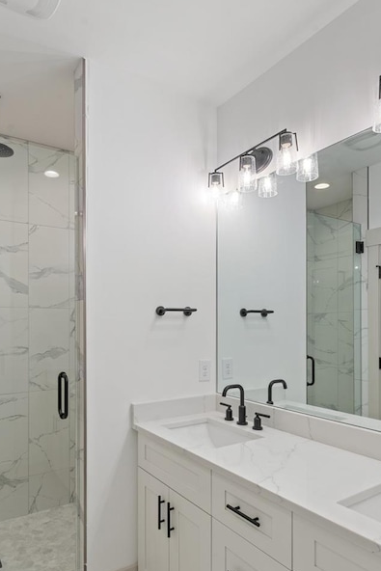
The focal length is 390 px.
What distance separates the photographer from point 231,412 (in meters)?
1.99

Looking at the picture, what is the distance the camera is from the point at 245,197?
226cm

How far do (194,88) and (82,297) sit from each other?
1331mm

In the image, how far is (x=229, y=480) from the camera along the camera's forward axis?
1.32m

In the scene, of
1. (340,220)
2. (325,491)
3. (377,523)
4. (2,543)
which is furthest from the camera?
(2,543)

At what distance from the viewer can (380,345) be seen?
155 cm

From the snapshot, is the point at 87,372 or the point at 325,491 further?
the point at 87,372

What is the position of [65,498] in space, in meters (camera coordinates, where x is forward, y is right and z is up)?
(2.65, -0.92, -1.56)

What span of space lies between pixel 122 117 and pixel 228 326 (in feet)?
4.12

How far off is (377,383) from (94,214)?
4.79 feet

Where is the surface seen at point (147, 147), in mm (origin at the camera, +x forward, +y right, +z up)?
(2148, -242, 725)

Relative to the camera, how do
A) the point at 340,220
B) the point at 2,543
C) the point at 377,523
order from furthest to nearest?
the point at 2,543, the point at 340,220, the point at 377,523

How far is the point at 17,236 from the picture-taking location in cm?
267

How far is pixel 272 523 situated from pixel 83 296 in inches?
48.9

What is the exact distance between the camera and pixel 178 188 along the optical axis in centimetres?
224

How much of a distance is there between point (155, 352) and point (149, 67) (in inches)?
57.5

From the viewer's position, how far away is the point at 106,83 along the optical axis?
2.04 m

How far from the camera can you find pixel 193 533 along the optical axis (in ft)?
4.83

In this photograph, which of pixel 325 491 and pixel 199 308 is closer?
pixel 325 491

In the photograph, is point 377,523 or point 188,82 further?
point 188,82

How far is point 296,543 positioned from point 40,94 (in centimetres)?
240

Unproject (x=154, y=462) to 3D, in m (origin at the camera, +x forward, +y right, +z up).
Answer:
(1.76, -0.17, -0.84)

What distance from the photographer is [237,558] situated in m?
1.25
